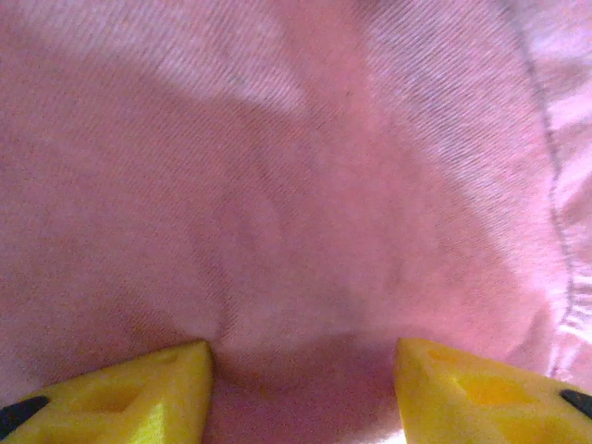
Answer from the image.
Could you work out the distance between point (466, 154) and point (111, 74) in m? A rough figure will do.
0.07 meters
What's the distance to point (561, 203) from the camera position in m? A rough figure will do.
0.09 meters
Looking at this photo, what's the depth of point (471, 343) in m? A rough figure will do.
0.10 meters
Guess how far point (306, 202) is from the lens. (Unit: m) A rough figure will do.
0.08 meters
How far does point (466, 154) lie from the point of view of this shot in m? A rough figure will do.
0.08 meters
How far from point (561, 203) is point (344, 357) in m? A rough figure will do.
0.07 meters
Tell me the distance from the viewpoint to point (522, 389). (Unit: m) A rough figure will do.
0.07 meters
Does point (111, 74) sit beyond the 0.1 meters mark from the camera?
no
